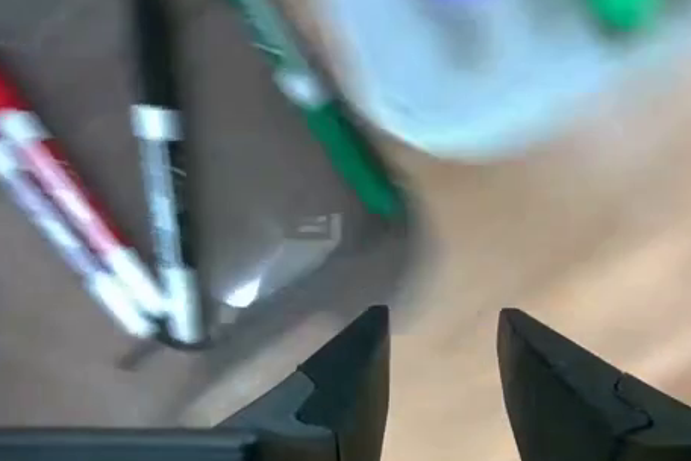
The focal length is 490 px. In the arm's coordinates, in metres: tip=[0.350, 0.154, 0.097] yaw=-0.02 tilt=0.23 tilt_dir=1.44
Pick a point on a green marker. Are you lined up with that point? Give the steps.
Green marker: pixel (329, 123)
Spot straight below the gripper: (428, 269)
Offset right in the picture ≈ -0.036 m
Offset up in the picture ≈ 0.055 m
Picture right, in the arm's axes = (cos(yaw), sin(yaw)) = (cos(-0.02), sin(-0.02)) = (1.000, -0.020)
Picture up, in the arm's axes = (-sin(yaw), cos(yaw)) = (0.020, 1.000)
Move = offset right × picture right + offset up × picture up = -0.036 × (1.000, -0.020) + 0.055 × (0.020, 1.000) = (-0.035, 0.056) m
New position = tip + move = (0.350, 0.154) + (-0.035, 0.056) = (0.315, 0.210) m
Distance to move = √((-0.035)² + 0.056²) = 0.066 m
Lined up (within 0.02 m)? 0.066 ≥ 0.02, so no
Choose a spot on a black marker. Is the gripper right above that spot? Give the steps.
Black marker: pixel (159, 199)
Spot straight below the gripper: (428, 269)
Offset right in the picture ≈ -0.101 m
Offset up in the picture ≈ 0.029 m
Picture right, in the arm's axes = (cos(yaw), sin(yaw)) = (cos(-0.02), sin(-0.02)) = (1.000, -0.020)
Picture up, in the arm's axes = (-sin(yaw), cos(yaw)) = (0.020, 1.000)
Move = offset right × picture right + offset up × picture up = -0.101 × (1.000, -0.020) + 0.029 × (0.020, 1.000) = (-0.100, 0.031) m
New position = tip + move = (0.350, 0.154) + (-0.100, 0.031) = (0.250, 0.185) m
Distance to move = √((-0.100)² + 0.031²) = 0.105 m
Lined up (within 0.02 m)? 0.105 ≥ 0.02, so no
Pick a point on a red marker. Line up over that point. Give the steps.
Red marker: pixel (68, 191)
Spot straight below the gripper: (428, 269)
Offset right in the picture ≈ -0.138 m
Offset up in the picture ≈ 0.031 m
Picture right, in the arm's axes = (cos(yaw), sin(yaw)) = (cos(-0.02), sin(-0.02)) = (1.000, -0.020)
Picture up, in the arm's axes = (-sin(yaw), cos(yaw)) = (0.020, 1.000)
Move = offset right × picture right + offset up × picture up = -0.138 × (1.000, -0.020) + 0.031 × (0.020, 1.000) = (-0.137, 0.034) m
New position = tip + move = (0.350, 0.154) + (-0.137, 0.034) = (0.213, 0.188) m
Distance to move = √((-0.137)² + 0.034²) = 0.141 m
Lined up before the move (within 0.02 m)? 0.141 ≥ 0.02, so no
